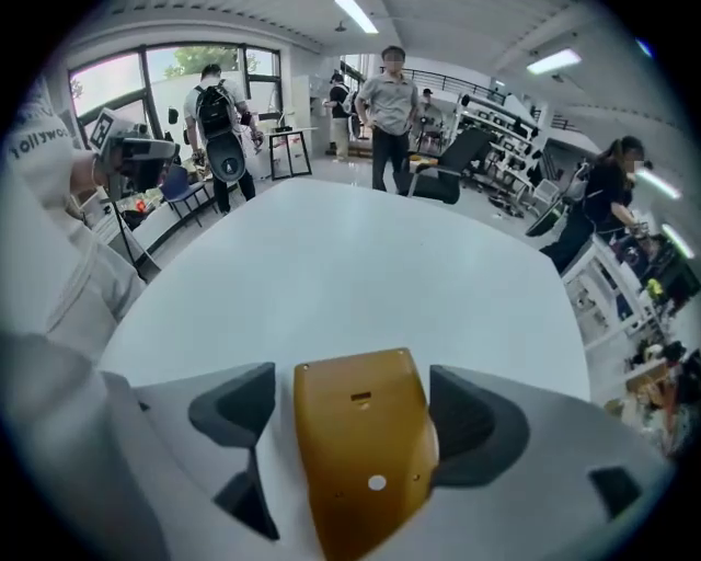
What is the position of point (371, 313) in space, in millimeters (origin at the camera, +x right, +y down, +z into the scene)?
(17, 26, 139)

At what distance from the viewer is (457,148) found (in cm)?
96.9

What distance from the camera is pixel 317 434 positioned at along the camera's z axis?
2.61 inches

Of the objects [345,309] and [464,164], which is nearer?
[345,309]

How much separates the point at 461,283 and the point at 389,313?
9.6cm

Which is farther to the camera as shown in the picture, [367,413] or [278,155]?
[278,155]

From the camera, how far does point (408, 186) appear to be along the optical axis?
1.14 metres

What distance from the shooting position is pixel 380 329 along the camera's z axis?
0.13 meters

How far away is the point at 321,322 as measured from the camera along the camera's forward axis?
0.13 m

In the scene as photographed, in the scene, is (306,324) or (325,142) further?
(325,142)

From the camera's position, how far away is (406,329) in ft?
0.43

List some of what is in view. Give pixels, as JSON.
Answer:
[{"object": "flat mustard-yellow plastic plate", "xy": [367, 466]}]

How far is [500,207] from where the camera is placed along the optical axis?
7.106 ft

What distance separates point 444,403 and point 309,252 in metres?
0.18

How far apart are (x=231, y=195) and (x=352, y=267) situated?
9.646 ft

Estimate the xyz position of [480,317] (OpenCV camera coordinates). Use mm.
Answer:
(127, 33, 139)

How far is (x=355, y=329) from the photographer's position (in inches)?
5.12

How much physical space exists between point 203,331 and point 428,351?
7.78 inches
